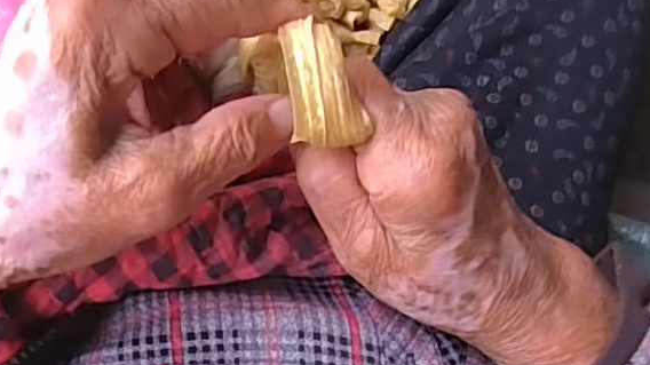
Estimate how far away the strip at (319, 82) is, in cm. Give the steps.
Edge pixels: (311, 15), (328, 148)
Real size ≈ 3.9 cm
Apparent size = √((328 − 311)² + (148 − 15)²) = 134 px
Focal length ≈ 660 px
Distance = focal length × real size ÷ apparent size = 660 × 3.9 ÷ 134 = 19.2 cm
